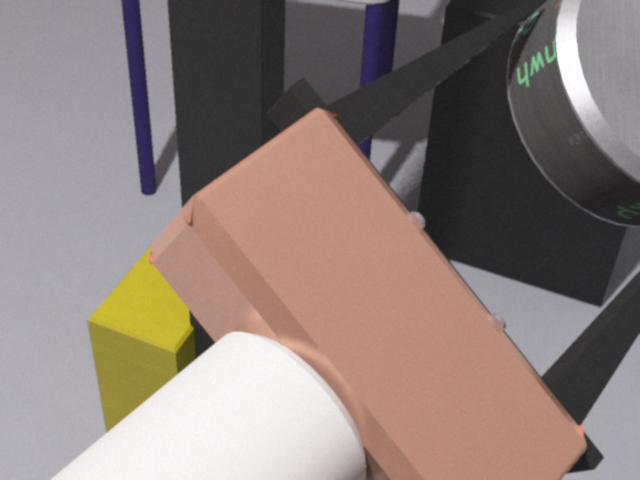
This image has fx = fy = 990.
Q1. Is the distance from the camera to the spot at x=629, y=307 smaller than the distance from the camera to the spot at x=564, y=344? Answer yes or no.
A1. yes

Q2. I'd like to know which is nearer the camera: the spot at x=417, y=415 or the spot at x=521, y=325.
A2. the spot at x=417, y=415

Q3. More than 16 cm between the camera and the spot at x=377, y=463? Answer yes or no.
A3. yes

